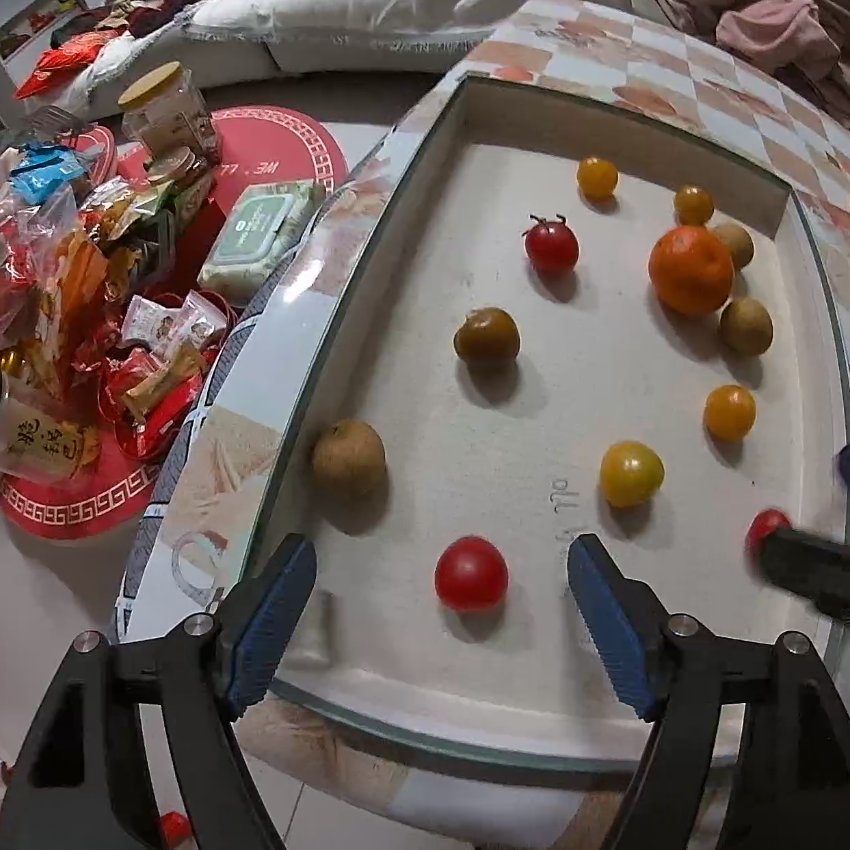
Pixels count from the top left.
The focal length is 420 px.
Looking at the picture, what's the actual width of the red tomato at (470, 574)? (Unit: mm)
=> 22
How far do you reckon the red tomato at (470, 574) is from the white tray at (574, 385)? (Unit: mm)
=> 79
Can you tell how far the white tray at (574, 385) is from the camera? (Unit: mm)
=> 151
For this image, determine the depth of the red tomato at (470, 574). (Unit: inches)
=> 4.6
